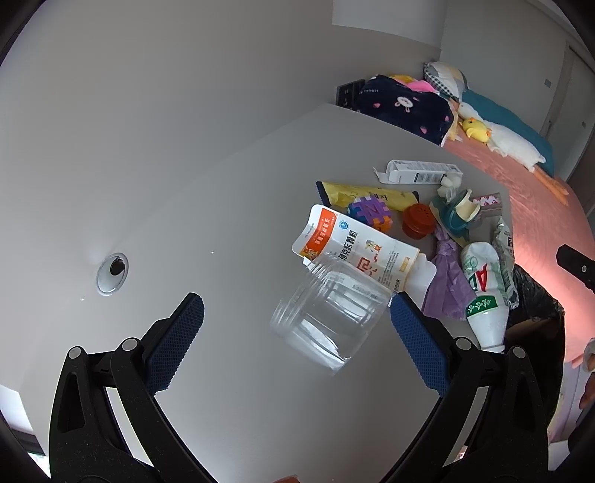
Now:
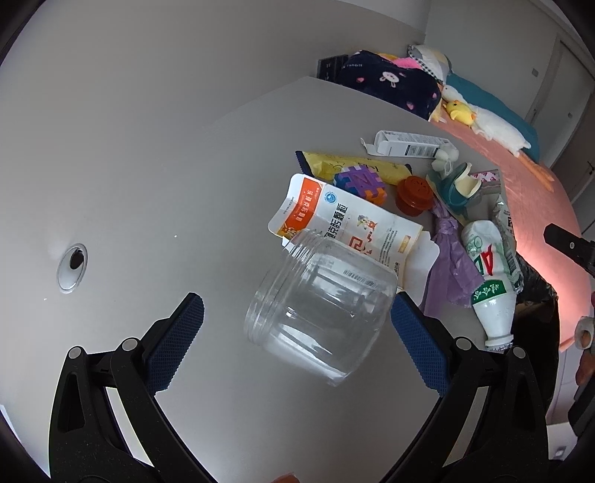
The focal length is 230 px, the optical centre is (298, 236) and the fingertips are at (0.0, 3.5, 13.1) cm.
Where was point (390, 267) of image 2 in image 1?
[391, 286]
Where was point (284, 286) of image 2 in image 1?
[304, 295]
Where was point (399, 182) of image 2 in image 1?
[405, 209]
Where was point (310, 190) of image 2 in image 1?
[327, 218]
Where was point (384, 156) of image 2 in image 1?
[395, 184]
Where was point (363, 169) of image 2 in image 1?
[373, 199]
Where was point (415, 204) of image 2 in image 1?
[418, 229]
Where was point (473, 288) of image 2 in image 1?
[466, 303]
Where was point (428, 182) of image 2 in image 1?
[431, 209]
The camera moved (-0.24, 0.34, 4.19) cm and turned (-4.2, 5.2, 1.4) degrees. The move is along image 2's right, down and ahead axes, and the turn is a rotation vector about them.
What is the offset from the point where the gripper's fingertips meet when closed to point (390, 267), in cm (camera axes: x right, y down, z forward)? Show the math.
Same point in image 1: (391, 286)
Lens distortion: too large to triangulate
Depth ≈ 17.6 cm
Right of the camera ≈ 7.5 cm
Down from the camera ≈ 2.5 cm
Offset = (right, down, depth) − fingertips = (7.5, 2.5, 17.6) − (0.0, 3.5, 13.1) = (7.5, -1.0, 4.5) cm
Between the fingers? no
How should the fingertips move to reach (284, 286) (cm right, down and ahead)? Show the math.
Same point in image 1: (304, 295)
Lens distortion: small
Corrected for the turn = (304, 295) rotated by (4.2, -5.2, -1.4) degrees = (284, 277)
Disparity in y = 277 − 286 = -9 px, too small to triangulate
Depth ≈ 12.1 cm
Right of the camera = (x − centre x) × depth ÷ focal length = (284 − 298) × 12.1 ÷ 230 = -0.7 cm
Down from the camera = (y − centre y) × depth ÷ focal length = (286 − 236) × 12.1 ÷ 230 = 2.6 cm
Offset = (right, down, depth) − fingertips = (-0.7, 2.6, 12.1) − (0.0, 3.5, 13.1) = (-0.7, -0.9, -1.0) cm
Between the fingers? yes
